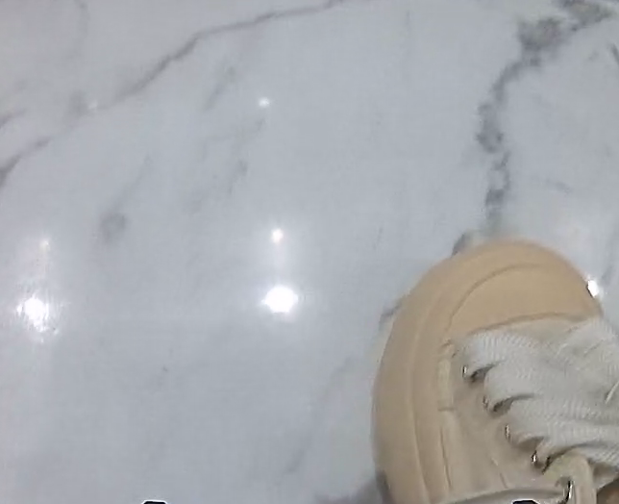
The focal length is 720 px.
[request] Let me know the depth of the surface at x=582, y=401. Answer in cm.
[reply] Roughly 22.1 cm from the viewpoint.
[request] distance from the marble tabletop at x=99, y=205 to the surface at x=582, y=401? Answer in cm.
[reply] I get 27.3 cm.
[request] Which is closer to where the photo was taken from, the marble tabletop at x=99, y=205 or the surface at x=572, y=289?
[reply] The nearer one is the surface at x=572, y=289.
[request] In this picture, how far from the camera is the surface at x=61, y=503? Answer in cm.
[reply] The depth is 27.6 cm.
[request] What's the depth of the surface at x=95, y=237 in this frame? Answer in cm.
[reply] Depth: 36.8 cm.
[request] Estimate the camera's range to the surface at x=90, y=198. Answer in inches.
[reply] The surface at x=90, y=198 sits about 15.2 in away.
